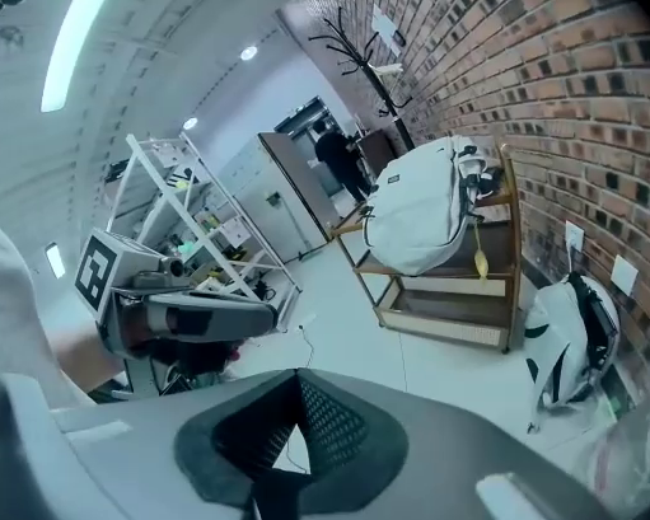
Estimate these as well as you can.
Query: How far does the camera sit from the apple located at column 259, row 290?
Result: I can't see the apple here.
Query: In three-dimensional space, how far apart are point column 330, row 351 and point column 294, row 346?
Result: Straight-line distance, point column 330, row 351 to point column 294, row 346: 0.35 metres.
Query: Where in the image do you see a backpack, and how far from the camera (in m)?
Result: column 421, row 215, 0.48 metres
